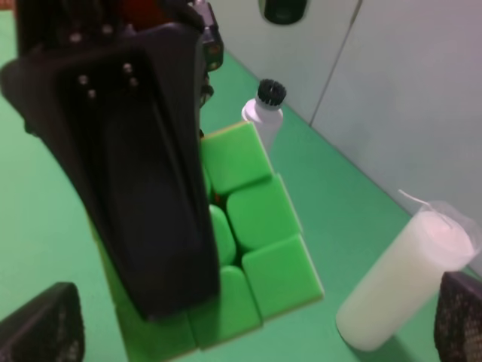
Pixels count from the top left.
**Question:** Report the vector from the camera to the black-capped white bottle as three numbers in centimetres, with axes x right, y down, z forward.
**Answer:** (2.0, -6.3, 42.6)

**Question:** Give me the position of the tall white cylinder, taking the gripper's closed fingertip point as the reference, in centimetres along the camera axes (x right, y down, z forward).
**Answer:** (11.5, 4.4, 21.9)

